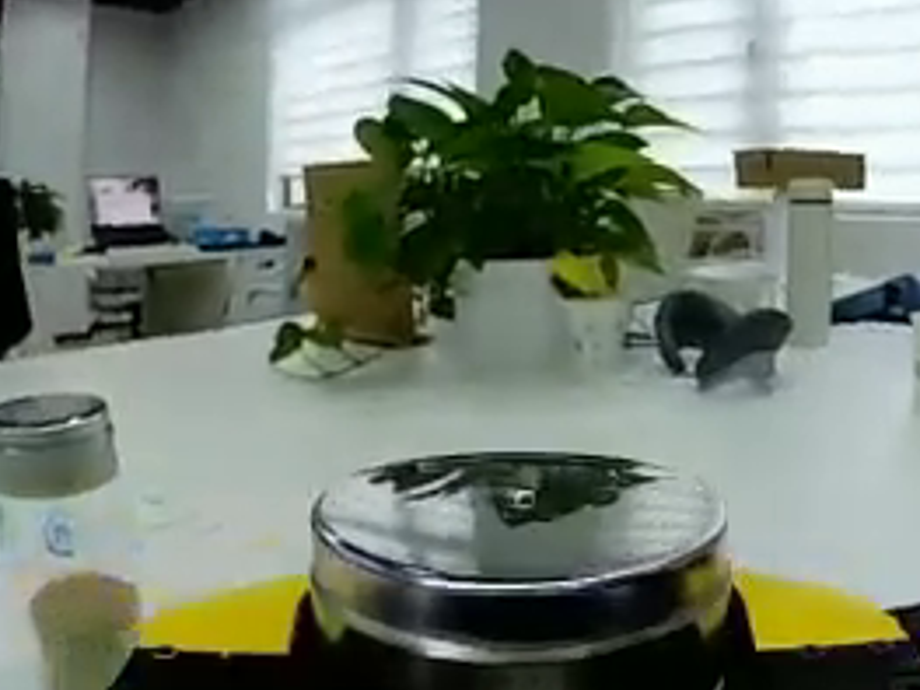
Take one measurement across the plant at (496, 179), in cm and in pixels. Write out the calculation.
True size ≈ 32.7 cm
Endpoints: (348, 201), (649, 157)
Apparent size = √((649 - 348)² + (201 - 157)²) = 304 px
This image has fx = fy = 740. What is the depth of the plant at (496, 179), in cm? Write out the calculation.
Distance = focal length × true size / apparent size = 740 × 32.7 / 304 = 79.6 cm
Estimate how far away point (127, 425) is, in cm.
59.0
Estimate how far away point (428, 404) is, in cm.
70.9
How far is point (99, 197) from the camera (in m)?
2.793
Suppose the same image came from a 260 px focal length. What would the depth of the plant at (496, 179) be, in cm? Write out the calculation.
Distance = focal length × true size / apparent size = 260 × 32.7 / 304 = 28.0 cm
